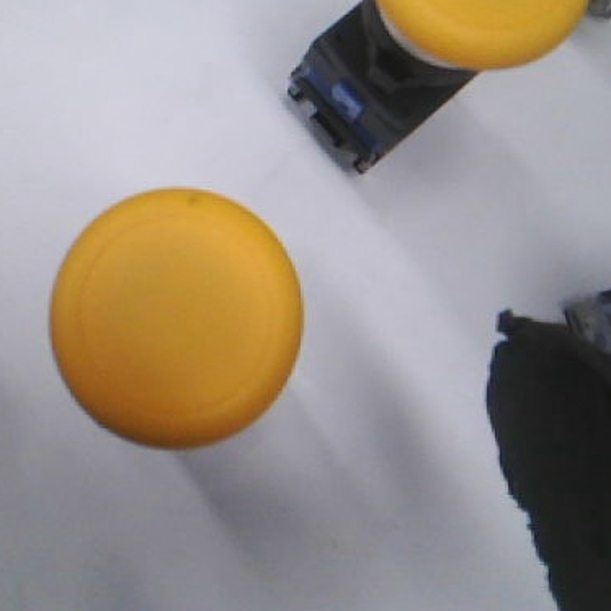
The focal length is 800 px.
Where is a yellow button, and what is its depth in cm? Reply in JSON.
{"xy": [177, 317], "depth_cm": 11.9}
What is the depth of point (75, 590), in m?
0.180
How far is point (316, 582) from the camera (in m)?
0.183
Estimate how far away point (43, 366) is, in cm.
18.9
